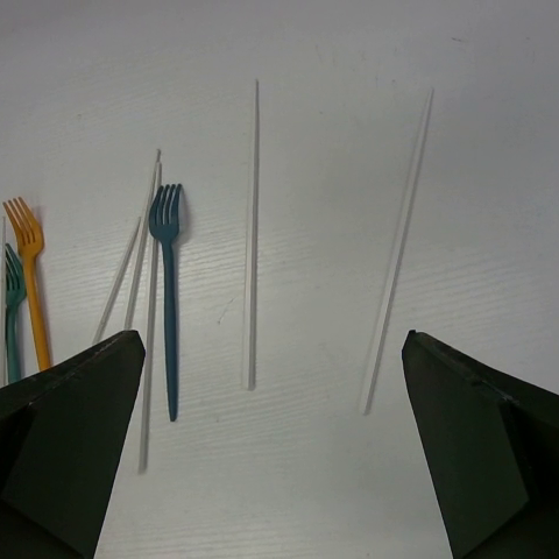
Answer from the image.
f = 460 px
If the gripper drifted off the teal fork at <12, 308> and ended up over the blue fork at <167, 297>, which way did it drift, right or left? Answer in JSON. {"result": "right"}
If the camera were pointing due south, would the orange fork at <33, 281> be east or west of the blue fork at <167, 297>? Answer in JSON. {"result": "east"}
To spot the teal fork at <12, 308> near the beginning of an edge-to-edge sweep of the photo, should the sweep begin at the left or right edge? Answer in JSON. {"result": "left"}
